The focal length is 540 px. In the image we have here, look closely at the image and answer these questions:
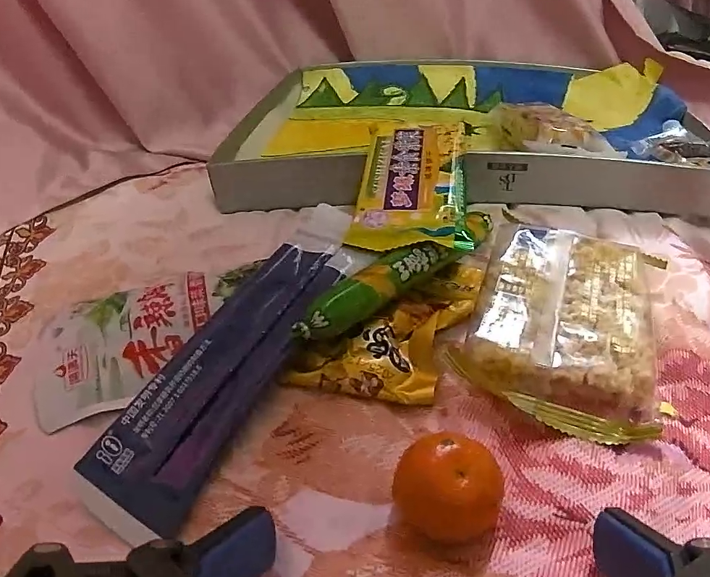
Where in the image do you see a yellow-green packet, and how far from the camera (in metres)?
(410,185), 0.261 metres

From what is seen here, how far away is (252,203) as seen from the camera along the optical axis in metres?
0.34

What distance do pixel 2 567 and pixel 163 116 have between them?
1.393 ft

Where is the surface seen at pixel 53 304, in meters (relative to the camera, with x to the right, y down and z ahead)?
(-0.175, 0.002, 0.275)

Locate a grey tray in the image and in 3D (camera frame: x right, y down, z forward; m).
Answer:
(583, 182), at (0.134, -0.068, 0.299)

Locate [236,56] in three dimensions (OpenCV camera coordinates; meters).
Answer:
(-0.122, -0.232, 0.490)

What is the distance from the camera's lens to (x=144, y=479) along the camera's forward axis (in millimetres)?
164

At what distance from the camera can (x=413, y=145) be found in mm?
284

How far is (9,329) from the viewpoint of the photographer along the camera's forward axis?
0.849ft

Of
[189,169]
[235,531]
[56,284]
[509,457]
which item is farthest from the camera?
[189,169]

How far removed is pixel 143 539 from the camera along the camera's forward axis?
0.15 m

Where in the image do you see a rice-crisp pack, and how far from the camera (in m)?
(569, 323), 0.196 m

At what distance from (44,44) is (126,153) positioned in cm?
14.3

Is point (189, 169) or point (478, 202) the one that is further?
point (189, 169)

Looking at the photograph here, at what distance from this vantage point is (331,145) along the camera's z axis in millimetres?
418

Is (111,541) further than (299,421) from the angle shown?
No

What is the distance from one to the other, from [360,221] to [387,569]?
155 mm

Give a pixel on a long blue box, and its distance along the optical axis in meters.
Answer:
(207,388), 0.189 meters

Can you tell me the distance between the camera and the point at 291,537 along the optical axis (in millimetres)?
151

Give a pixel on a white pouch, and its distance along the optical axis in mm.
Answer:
(106, 352), 213 mm

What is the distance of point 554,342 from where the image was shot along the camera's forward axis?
0.19 meters

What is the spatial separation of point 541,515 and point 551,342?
6.6 cm

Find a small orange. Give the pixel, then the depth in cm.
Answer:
[447,487], 14.1 cm
